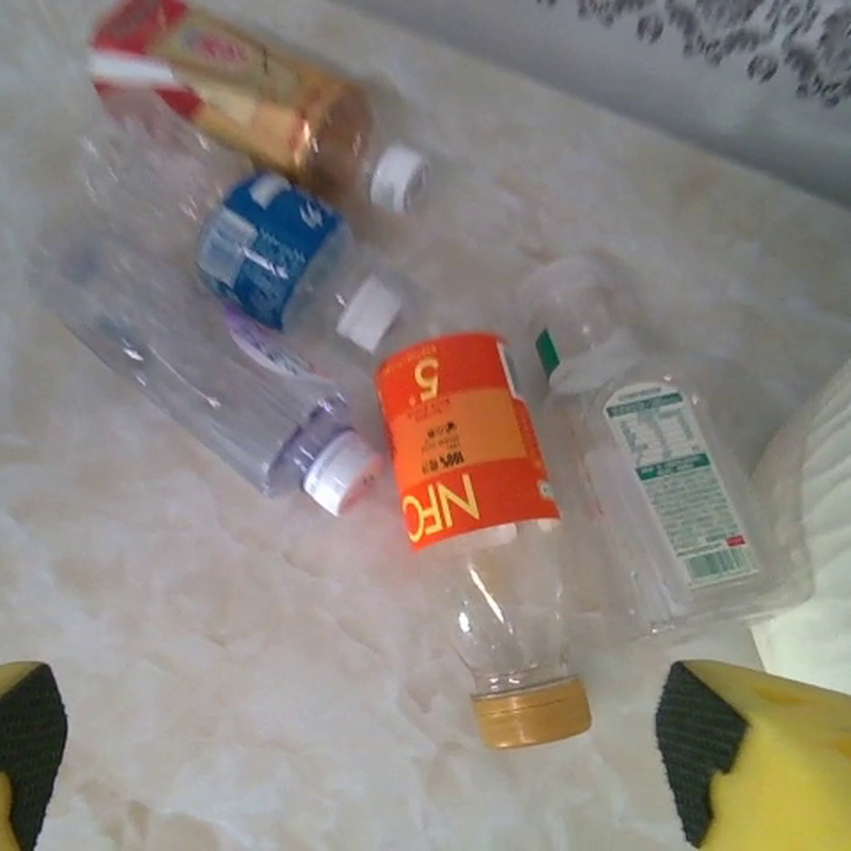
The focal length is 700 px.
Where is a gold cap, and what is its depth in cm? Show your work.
Location: (530, 711)
Edges: (477, 726), (588, 704)
Apparent span = sqrt((588 - 477)^2 + (726 - 704)^2) = 113 px
Actual span ≈ 3.9 cm
Depth = focal length * actual span / apparent span = 700 * 3.9 / 113 = 24.2 cm
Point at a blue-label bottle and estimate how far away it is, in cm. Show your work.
Location: (270, 240)
Edges: (211, 288), (281, 175)
Apparent span = sqrt((281 - 211)^2 + (288 - 175)^2) = 133 px
Actual span ≈ 6.0 cm
Depth = focal length * actual span / apparent span = 700 * 6.0 / 133 = 31.6 cm
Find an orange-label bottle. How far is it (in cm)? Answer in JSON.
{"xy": [474, 461], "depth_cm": 25.0}
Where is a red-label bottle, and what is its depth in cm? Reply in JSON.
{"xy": [243, 80], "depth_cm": 32.9}
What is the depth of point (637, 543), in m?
0.239
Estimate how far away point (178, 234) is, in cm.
31.6
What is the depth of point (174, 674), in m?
0.283
